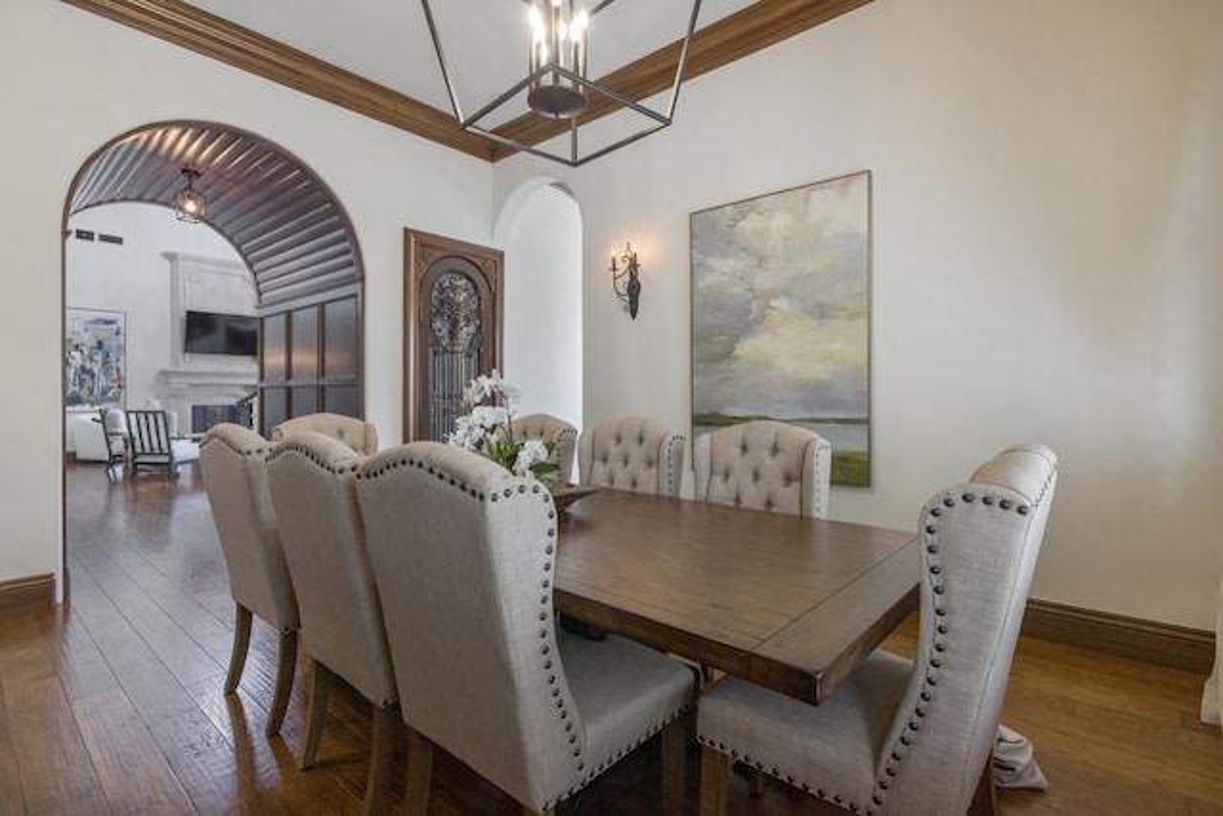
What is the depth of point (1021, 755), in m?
1.622
